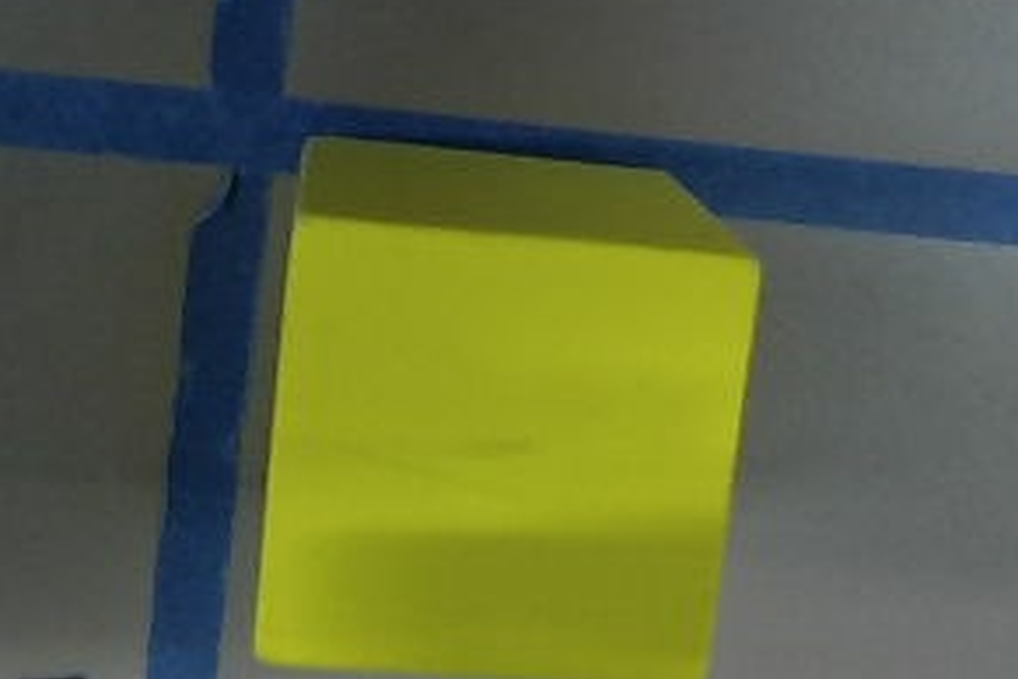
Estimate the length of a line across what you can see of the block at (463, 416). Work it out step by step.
Actual size: about 5.0 cm
Endpoints: (275, 398), (738, 444)
Size in pixels = sqrt((738 - 275)^2 + (444 - 398)^2) = 465 px
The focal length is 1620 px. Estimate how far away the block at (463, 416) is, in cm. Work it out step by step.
Depth = focal length * actual size / size in pixels = 1620 * 5.0 / 465 = 17.4 cm
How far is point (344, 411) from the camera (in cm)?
17.1
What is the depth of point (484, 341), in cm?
17.2
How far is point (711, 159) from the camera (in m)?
0.223
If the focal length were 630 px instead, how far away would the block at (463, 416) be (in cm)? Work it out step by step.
Depth = focal length * actual size / size in pixels = 630 * 5.0 / 465 = 6.8 cm
